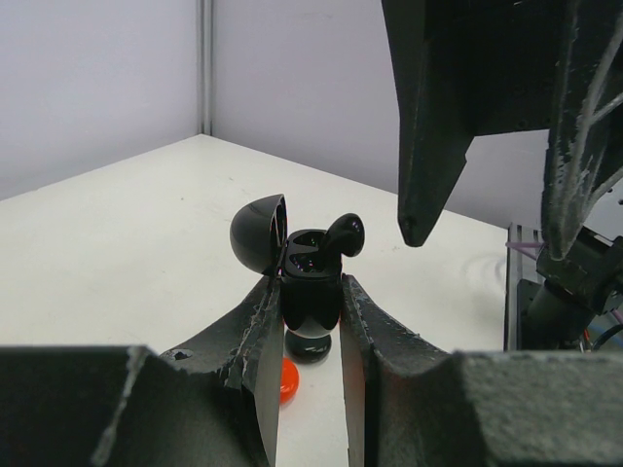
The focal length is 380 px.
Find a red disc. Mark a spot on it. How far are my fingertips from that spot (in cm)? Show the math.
Where the fingertips would meet: at (312, 283), depth ≈ 14.9 cm
Red disc: at (290, 388), depth ≈ 33.8 cm
Forward = object depth - fingertip depth = 33.8 - 14.9 = 18.9 cm
Right of the fingertips ≈ -1.9 cm
Down from the fingertips ≈ 11.7 cm
Straight-line distance = √(forward² + right² + down²) = √(18.9² + (-1.9)² + 11.7²) = 22.3 cm
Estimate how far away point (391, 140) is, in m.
0.769
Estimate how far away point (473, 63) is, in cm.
15.1
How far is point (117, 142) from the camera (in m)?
0.730
